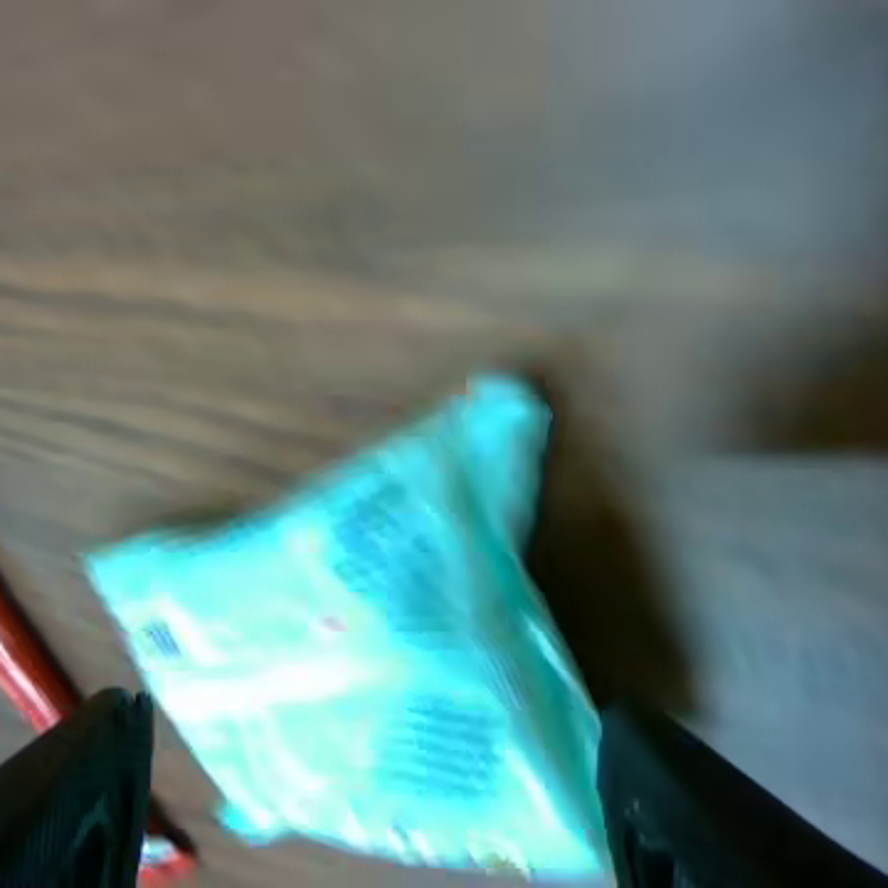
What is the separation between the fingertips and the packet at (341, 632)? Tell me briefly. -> The gap from the gripper tips to the packet at (341, 632) is around 1.8 in.
